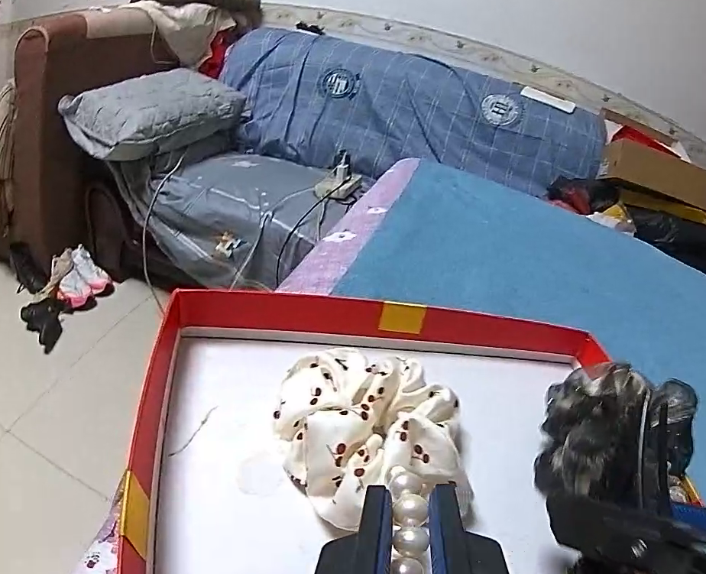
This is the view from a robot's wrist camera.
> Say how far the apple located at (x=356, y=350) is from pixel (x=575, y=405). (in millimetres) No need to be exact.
I can't spot any apple.
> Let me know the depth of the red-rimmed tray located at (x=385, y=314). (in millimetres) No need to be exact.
Its depth is about 255 millimeters.
